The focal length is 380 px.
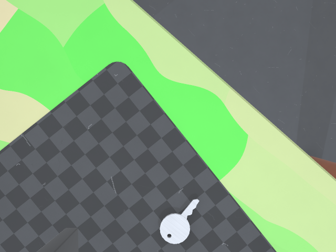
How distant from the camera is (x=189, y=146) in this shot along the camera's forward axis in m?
0.351

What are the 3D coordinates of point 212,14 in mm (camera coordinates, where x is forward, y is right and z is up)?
(1269, 150, 377)

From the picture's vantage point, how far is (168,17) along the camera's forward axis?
4.178 ft

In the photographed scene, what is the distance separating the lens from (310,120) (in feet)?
4.158

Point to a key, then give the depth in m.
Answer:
(177,224), 0.349 m

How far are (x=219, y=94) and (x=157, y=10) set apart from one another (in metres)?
0.996

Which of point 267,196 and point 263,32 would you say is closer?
point 267,196

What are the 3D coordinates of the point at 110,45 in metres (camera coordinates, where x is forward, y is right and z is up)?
(0.351, -0.052, 0.074)

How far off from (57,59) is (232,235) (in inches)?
9.03

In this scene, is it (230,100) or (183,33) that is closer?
(230,100)

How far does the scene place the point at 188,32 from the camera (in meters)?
1.273

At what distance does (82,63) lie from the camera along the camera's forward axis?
0.352 metres

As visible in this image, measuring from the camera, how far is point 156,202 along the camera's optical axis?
13.88 inches

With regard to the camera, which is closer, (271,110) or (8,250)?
(8,250)

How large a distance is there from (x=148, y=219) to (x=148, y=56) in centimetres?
15.2

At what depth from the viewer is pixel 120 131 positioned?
0.352 metres

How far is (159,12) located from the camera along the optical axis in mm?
1274

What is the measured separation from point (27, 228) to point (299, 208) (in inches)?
10.04
